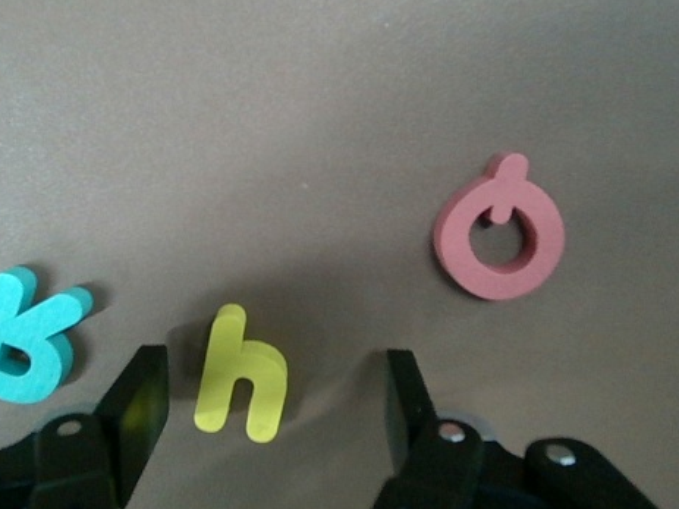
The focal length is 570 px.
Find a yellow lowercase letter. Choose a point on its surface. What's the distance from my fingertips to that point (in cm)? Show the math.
Where the fingertips would meet: pixel (275, 391), depth ≈ 16.4 cm
Yellow lowercase letter: pixel (242, 373), depth ≈ 15.1 cm
Forward = object depth − fingertip depth = 15.1 − 16.4 = -1.3 cm
Right of the fingertips ≈ -0.8 cm
Down from the fingertips ≈ -1.0 cm
Straight-line distance = √(forward² + right² + down²) = √((-1.3)² + (-0.8)² + (-1.0)²) = 1.8 cm
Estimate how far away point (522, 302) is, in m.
0.158
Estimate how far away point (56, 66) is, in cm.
14.9
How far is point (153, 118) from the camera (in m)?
0.151
